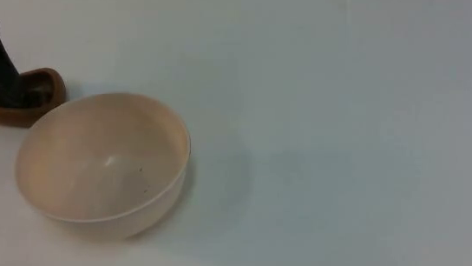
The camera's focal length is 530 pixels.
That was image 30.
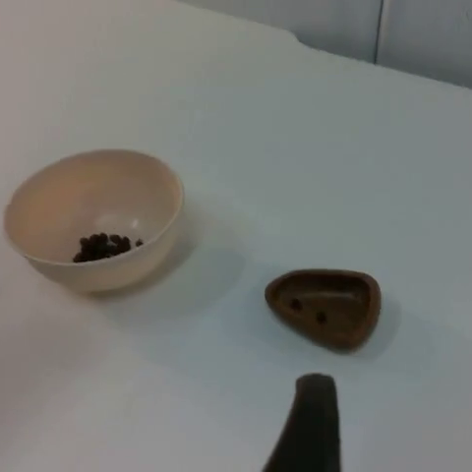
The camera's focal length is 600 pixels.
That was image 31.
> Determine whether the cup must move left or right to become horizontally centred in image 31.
left
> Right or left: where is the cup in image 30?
left
